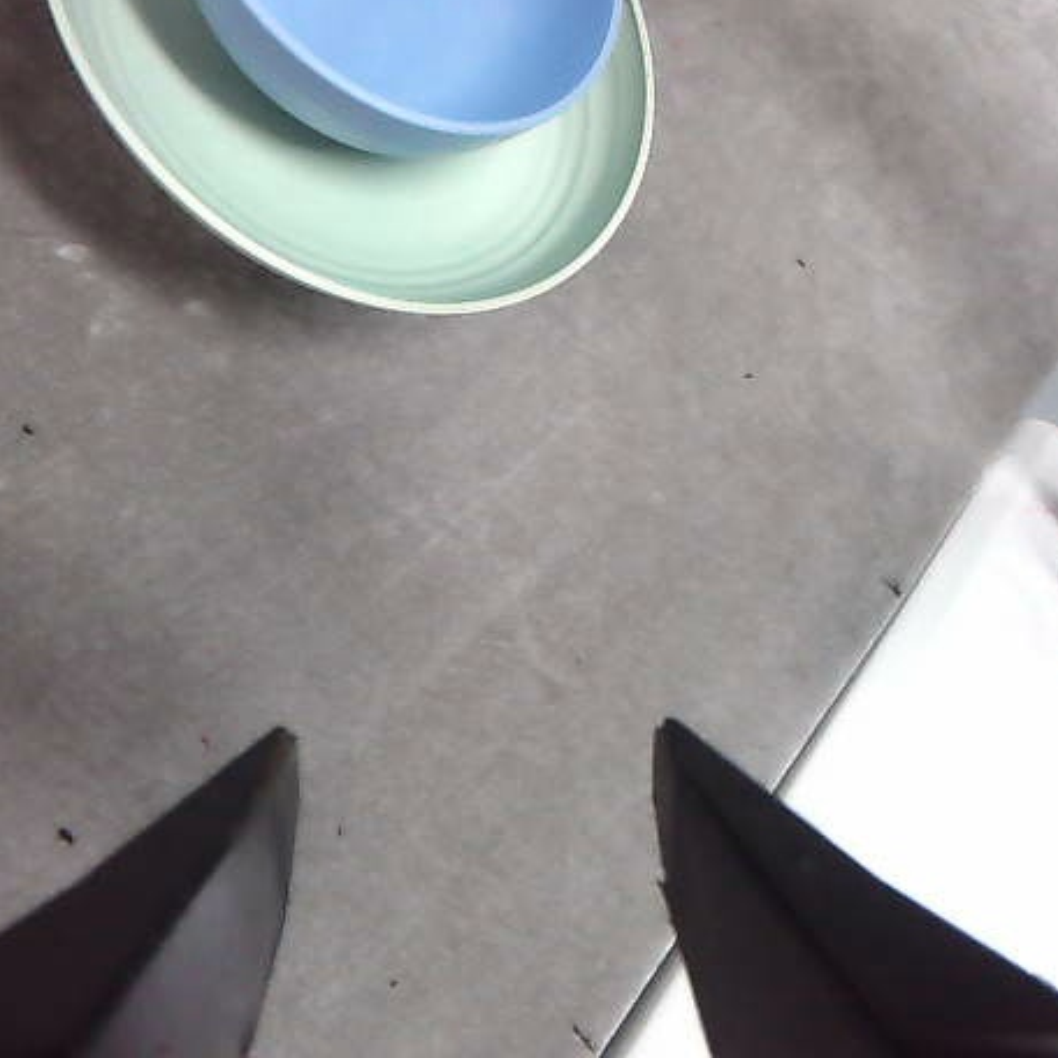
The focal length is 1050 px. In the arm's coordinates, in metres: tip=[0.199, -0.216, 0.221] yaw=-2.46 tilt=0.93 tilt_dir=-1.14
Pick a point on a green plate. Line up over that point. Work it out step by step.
Green plate: at (395, 209)
Going straight down, the gripper lands at: (252, 968)
Gap right in the picture ≈ 0.019 m
Gap up in the picture ≈ 0.252 m
Picture right, in the arm's axes = (cos(yaw), sin(yaw)) = (cos(-2.46), sin(-2.46)) = (-0.777, -0.630)
Picture up, in the arm's axes = (-sin(yaw), cos(yaw)) = (0.630, -0.777)
Move = gap right × picture right + gap up × picture up = 0.019 × (-0.777, -0.630) + 0.252 × (0.630, -0.777) = (0.144, -0.208) m
Goal = tip + move = (0.199, -0.216) + (0.144, -0.208) = (0.343, -0.424) m
Distance to move = √(0.144² + (-0.208)²) = 0.253 m
Already lined up (within 0.02 m)? 0.253 ≥ 0.02, so no
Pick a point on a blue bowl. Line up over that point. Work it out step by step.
Blue bowl: at (404, 40)
Going straight down, the gripper lands at: (252, 968)
Gap right in the picture ≈ 0.012 m
Gap up in the picture ≈ 0.304 m
Picture right, in the arm's axes = (cos(yaw), sin(yaw)) = (cos(-2.46), sin(-2.46)) = (-0.777, -0.630)
Picture up, in the arm's axes = (-sin(yaw), cos(yaw)) = (0.630, -0.777)
Move = gap right × picture right + gap up × picture up = 0.012 × (-0.777, -0.630) + 0.304 × (0.630, -0.777) = (0.182, -0.244) m
Goal = tip + move = (0.199, -0.216) + (0.182, -0.244) = (0.381, -0.460) m
Distance to move = √(0.182² + (-0.244)²) = 0.304 m
Already lined up (within 0.02 m)? 0.304 ≥ 0.02, so no
